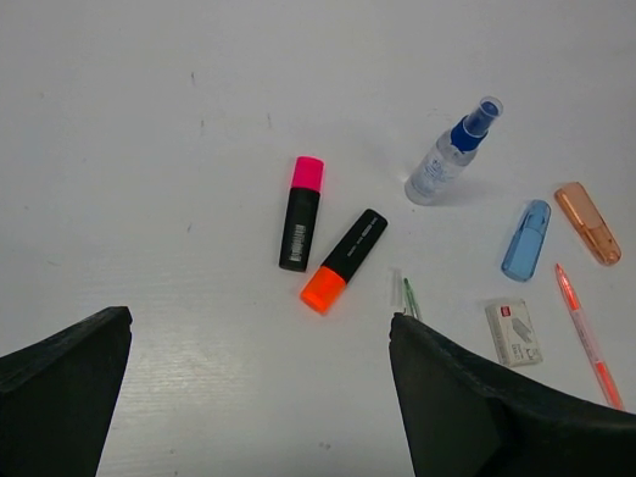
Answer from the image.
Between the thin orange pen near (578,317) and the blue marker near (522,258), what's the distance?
approximately 7.3 cm
